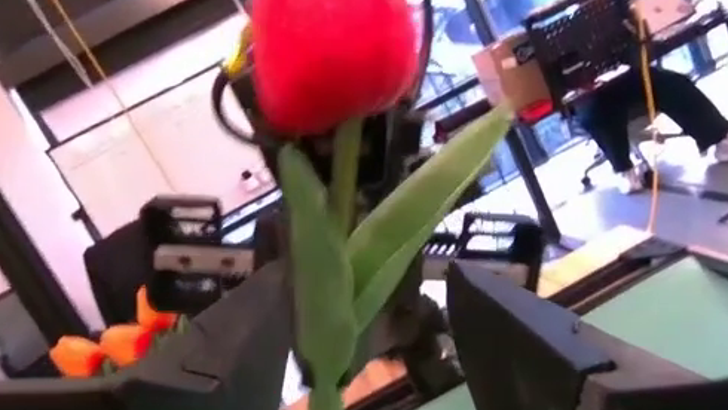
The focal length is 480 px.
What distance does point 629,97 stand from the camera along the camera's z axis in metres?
2.688

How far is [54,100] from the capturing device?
305.3 centimetres

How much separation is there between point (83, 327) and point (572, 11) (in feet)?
7.552

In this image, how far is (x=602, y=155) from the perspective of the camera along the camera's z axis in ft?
10.179

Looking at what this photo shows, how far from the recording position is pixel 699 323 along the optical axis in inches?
22.50

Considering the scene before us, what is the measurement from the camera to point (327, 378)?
0.458ft

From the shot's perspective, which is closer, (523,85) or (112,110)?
(523,85)

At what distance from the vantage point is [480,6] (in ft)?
11.873

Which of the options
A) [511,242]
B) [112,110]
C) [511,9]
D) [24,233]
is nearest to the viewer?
[511,242]

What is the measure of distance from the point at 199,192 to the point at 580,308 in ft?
9.216

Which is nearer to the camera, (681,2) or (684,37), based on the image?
(684,37)

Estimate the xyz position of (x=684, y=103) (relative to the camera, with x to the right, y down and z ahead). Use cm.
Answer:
(179.4, -57.3, 280.6)

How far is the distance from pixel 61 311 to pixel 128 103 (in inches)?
116.24

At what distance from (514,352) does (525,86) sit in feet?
8.034

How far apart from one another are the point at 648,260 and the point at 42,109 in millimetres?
3532

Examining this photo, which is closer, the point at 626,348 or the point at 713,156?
the point at 626,348

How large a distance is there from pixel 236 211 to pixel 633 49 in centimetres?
240.4

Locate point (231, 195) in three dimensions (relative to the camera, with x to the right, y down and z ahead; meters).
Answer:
(-0.890, -0.065, 3.174)

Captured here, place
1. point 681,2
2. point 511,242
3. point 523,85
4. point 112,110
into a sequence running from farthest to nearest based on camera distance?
1. point 112,110
2. point 681,2
3. point 523,85
4. point 511,242

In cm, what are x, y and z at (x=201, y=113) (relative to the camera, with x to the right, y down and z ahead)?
(-106.0, -59.4, 306.9)

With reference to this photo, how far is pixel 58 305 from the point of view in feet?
1.738

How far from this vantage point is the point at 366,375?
2.503ft

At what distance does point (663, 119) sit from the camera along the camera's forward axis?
9.965 feet
